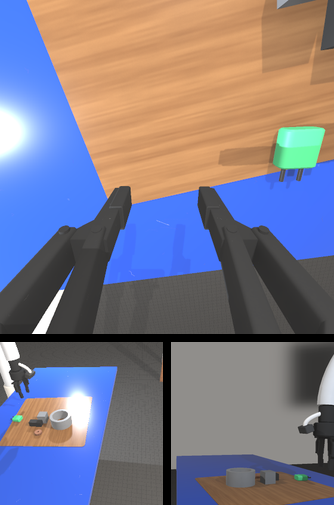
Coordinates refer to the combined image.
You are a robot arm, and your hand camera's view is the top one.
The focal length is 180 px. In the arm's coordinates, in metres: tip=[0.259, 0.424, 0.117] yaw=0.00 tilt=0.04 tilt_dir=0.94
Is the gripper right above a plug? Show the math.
Plug: pixel (297, 149)
Going straight down, the gripper lands at: (163, 165)
Gap right in the image ~ 0.129 m
Gap up in the image ~ 0.024 m
Image right, in the arm's axes = (cos(yaw), sin(yaw)) = (cos(0.00), sin(0.00)) = (1.000, 0.000)
Image up, in the arm's axes = (-sin(yaw), cos(yaw)) = (0.000, 1.000)
Move = gap right * image right + gap up * image up = 0.129 * (1.000, 0.000) + 0.024 * (0.000, 1.000) = (0.129, 0.024) m
Target = tip + move = (0.259, 0.424) + (0.129, 0.024) = (0.388, 0.448) m
Distance to move = sqrt(0.129**2 + 0.024**2) = 0.131 m
Lined up (within 0.02 m)? 0.131 >= 0.02, so no
